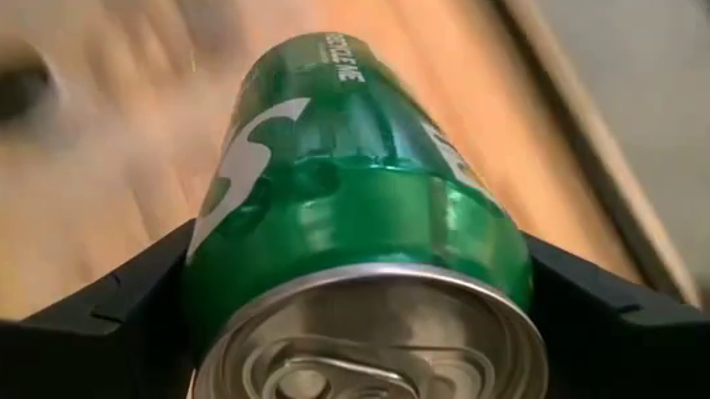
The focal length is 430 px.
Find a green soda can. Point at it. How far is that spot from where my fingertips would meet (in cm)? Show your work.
Where the fingertips would meet: pixel (343, 235), depth ≈ 10.9 cm
Green soda can: pixel (356, 278), depth ≈ 6.3 cm
Ahead = object depth - fingertip depth = 6.3 - 10.9 = -4.6 cm
Right of the fingertips ≈ -0.2 cm
Down from the fingertips ≈ -0.2 cm
Total distance = √(ahead² + right² + down²) = √((-4.6)² + (-0.2)² + (-0.2)²) = 4.6 cm
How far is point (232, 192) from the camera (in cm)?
8.3
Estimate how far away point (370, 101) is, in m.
0.095
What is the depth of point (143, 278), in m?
0.073
